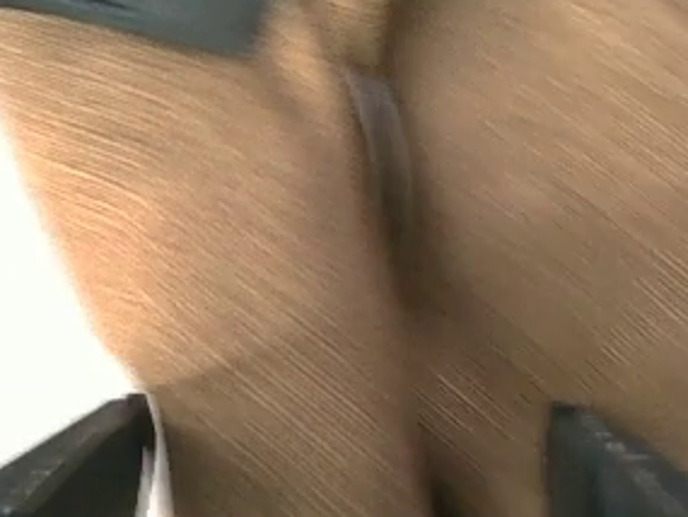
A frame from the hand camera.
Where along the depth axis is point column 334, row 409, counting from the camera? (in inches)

about 5.5 inches

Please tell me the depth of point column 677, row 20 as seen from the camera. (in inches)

about 5.6 inches

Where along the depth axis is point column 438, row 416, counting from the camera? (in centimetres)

about 16.4 centimetres

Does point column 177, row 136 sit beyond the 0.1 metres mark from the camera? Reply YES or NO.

YES

